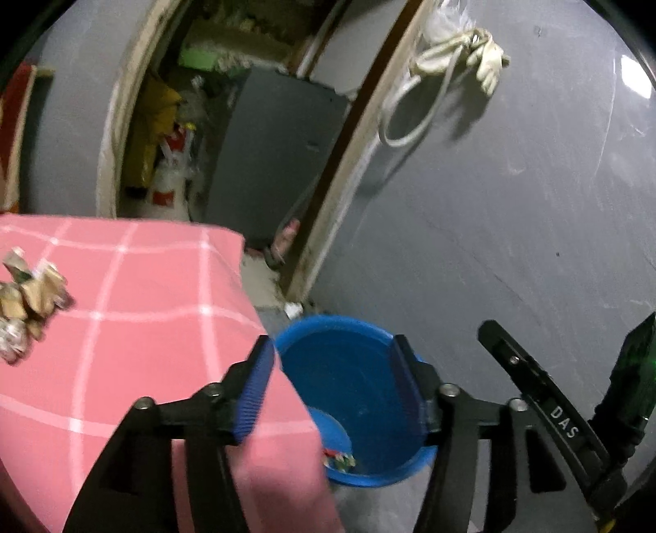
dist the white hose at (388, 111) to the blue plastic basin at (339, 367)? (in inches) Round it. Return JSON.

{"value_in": 25}

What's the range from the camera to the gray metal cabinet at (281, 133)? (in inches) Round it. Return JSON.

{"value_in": 35}

